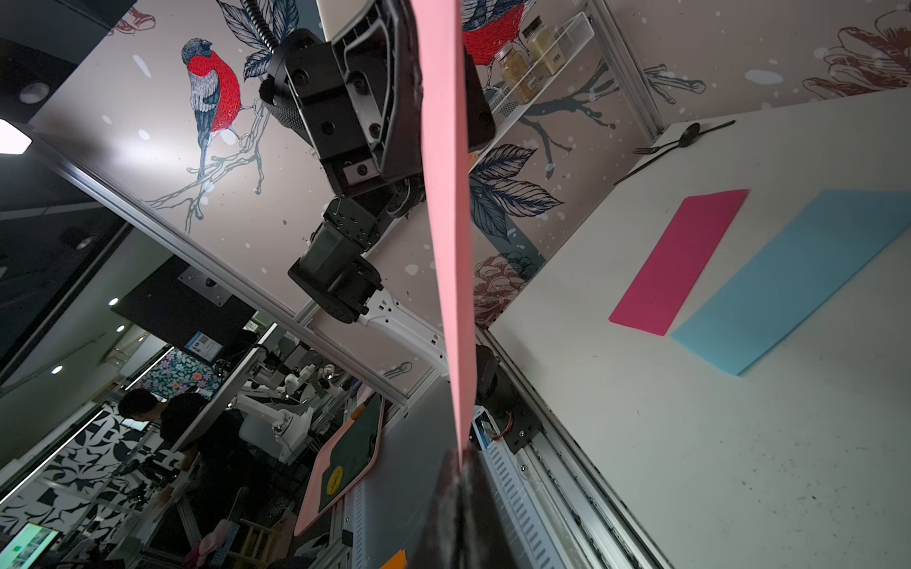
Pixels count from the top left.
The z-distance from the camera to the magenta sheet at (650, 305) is 55.7 cm.
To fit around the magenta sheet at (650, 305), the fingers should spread 9.9 cm.
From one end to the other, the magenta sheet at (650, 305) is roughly 29.7 cm.
